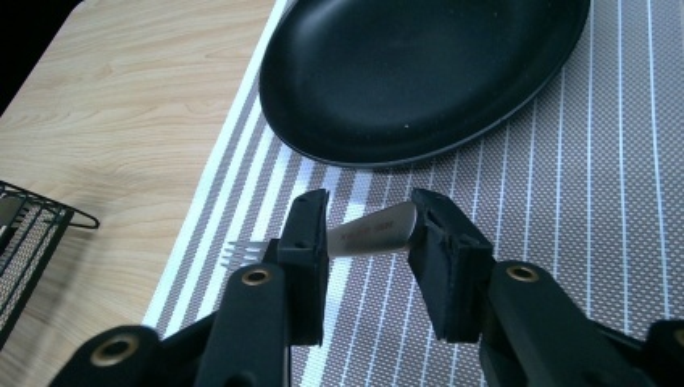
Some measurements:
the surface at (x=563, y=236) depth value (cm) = 16.2
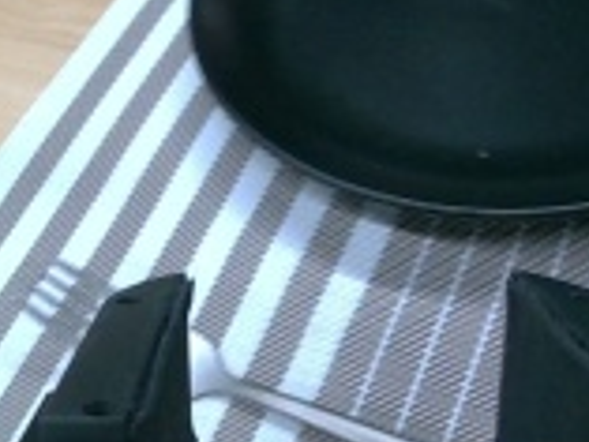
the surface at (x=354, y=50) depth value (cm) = 29.0
